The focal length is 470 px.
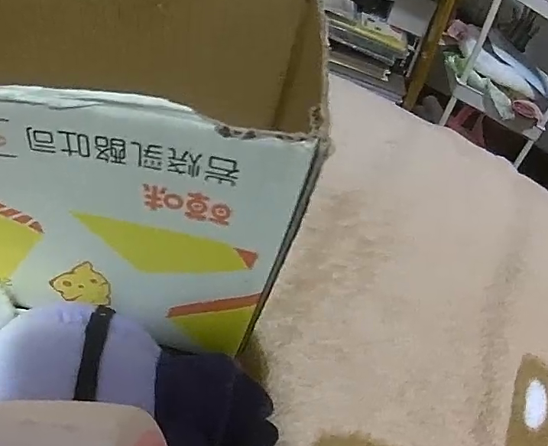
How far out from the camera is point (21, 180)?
12.6cm

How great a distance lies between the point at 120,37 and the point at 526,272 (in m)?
0.291

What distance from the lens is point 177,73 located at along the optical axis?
0.252m

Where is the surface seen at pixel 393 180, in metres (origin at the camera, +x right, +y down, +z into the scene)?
(0.082, -0.031, 0.314)

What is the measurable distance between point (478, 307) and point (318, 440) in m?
0.135

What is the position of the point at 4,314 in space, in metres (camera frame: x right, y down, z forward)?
(-0.094, 0.030, 0.145)

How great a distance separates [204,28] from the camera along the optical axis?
23.3 cm

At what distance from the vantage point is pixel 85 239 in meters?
0.144

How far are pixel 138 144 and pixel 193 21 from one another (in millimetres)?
143

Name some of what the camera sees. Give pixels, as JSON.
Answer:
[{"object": "white cart", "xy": [523, 35]}]

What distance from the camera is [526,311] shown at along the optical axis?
0.272 meters

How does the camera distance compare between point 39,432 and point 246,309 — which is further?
point 246,309

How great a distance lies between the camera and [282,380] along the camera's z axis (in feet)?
0.643

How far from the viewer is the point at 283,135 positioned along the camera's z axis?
11.4cm

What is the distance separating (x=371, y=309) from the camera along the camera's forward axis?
23.5 centimetres

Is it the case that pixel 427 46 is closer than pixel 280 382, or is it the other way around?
pixel 280 382

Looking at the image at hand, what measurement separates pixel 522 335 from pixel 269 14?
225mm

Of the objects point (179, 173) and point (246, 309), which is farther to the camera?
point (246, 309)
